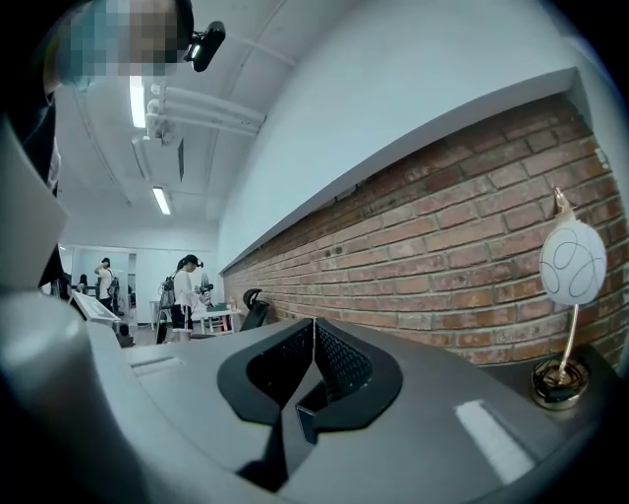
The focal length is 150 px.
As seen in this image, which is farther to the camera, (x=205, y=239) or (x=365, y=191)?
(x=205, y=239)

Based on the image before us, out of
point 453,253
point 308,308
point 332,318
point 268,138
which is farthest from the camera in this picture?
point 268,138

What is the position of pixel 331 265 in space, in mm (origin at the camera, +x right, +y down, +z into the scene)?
(75, 86, 689)

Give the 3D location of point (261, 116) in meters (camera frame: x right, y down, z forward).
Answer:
(-0.589, -1.428, 1.260)

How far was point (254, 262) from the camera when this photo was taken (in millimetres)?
1566

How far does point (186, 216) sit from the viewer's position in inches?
133.33

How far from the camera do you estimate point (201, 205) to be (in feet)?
10.129

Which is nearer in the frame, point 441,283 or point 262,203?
point 441,283

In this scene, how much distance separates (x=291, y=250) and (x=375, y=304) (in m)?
0.628

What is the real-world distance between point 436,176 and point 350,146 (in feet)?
0.994

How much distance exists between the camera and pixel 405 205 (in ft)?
1.448

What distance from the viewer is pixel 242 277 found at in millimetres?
1992

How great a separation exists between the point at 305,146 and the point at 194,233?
14.387ft

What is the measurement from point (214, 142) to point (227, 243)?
5.367 ft

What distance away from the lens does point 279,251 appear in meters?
1.099

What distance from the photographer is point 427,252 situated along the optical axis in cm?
38.7

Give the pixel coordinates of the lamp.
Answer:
[572,264]

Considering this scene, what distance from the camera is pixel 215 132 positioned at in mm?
1532
